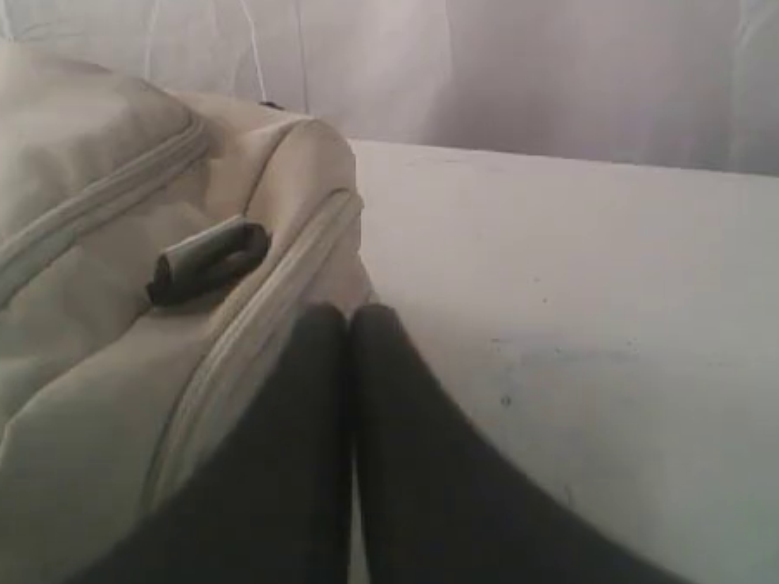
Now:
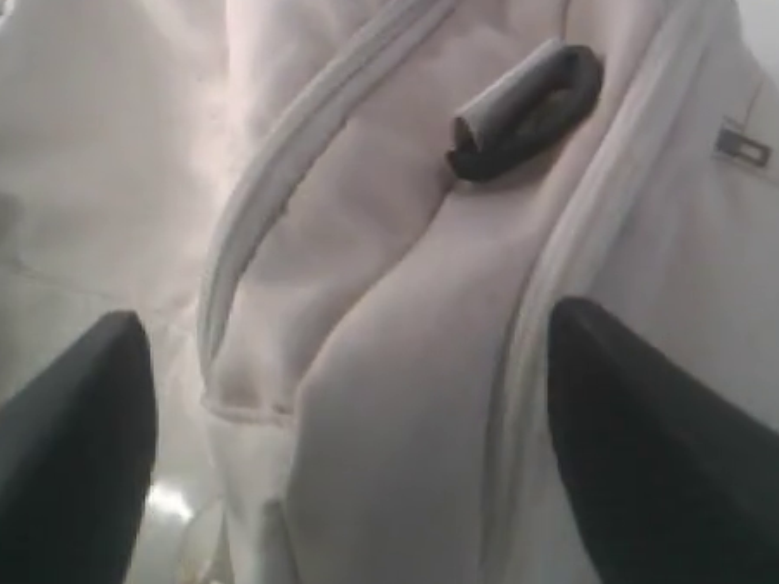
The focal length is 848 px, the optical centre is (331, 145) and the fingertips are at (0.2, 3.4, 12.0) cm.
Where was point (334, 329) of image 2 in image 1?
[42, 389]
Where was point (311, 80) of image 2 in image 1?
[48, 211]
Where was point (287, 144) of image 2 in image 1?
[20, 254]
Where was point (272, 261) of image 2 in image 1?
out of view
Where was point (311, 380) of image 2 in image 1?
[21, 418]
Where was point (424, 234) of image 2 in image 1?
[120, 336]
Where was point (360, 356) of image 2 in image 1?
[64, 404]
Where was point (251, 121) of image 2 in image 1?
out of view
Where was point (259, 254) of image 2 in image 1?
out of view
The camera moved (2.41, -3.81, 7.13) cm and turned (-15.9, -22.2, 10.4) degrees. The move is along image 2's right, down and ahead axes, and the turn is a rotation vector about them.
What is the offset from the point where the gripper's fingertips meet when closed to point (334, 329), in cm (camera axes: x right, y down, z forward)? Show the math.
In image 1: (42, 389)
Lens distortion: small
Corrected for the turn = (42, 389) rotated by (15.9, 22.2, -10.4) degrees = (410, 155)
Shift in y = 155 - 329 = -174 px
Pixels from centre = 155 - 145 = 10 px
Depth = (focal length * move down - pixels from centre * move ahead) / shift = (848 * (-3.81) - 10 * 7.13) / (-174) = (-3230.88 - 71.3) / (-174) = -3302.18 / (-174) = 19.0 cm
Right of the camera = (x - centre x) * depth / focal length = (334 - 331) * 19.0 / 848 = 0.1 cm
Down from the camera = (y - centre y) * depth / focal length = (329 - 145) * 19.0 / 848 = 4.1 cm
Offset = (right, down, depth) - fingertips = (0.1, 4.1, 19.0) - (0.2, 3.4, 12.0) = (-0.1, 0.7, 7.0) cm
Between the fingers? no
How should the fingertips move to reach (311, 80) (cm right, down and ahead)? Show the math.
In image 1: (48, 211)
Lens distortion: small
Corrected for the turn = (48, 211) rotated by (15.9, 22.2, -10.4) degrees = (380, -7)
Shift in y = -7 - 80 = -87 px
Pixels from centre = -7 - 145 = -152 px
Depth = (focal length * move down - pixels from centre * move ahead) / shift = (848 * (-3.81) - (-152) * 7.13) / (-87) = (-3230.88 - (-1083.76)) / (-87) = -2147.12 / (-87) = 24.7 cm
Right of the camera = (x - centre x) * depth / focal length = (311 - 331) * 24.7 / 848 = -0.6 cm
Down from the camera = (y - centre y) * depth / focal length = (80 - 145) * 24.7 / 848 = -1.9 cm
Offset = (right, down, depth) - fingertips = (-0.6, -1.9, 24.7) - (0.2, 3.4, 12.0) = (-0.8, -5.3, 12.7) cm
Between the fingers? no
